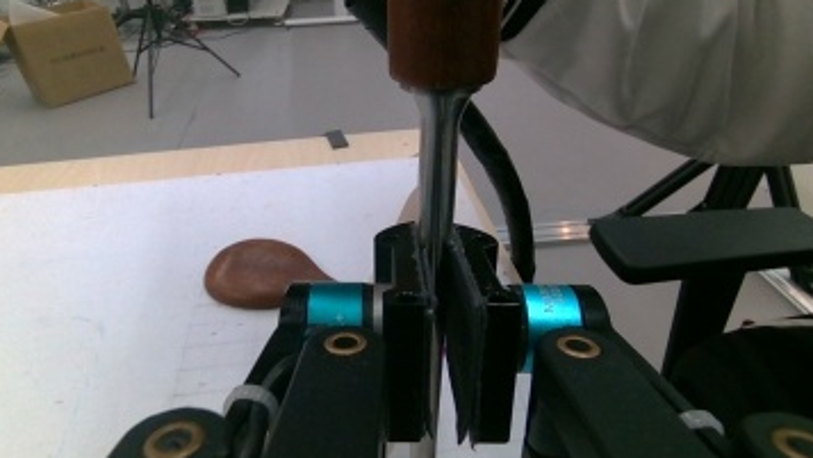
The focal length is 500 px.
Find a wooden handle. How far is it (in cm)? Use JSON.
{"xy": [445, 1], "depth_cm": 7.9}
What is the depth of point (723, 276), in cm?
48.2
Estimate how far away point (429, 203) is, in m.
0.10
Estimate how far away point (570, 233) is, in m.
1.50
